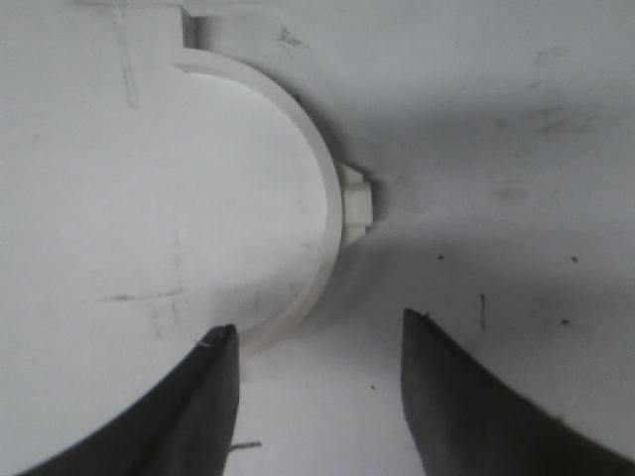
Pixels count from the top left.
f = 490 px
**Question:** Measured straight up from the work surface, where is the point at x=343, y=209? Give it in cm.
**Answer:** 0.0

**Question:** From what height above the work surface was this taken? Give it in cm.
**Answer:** 20.9

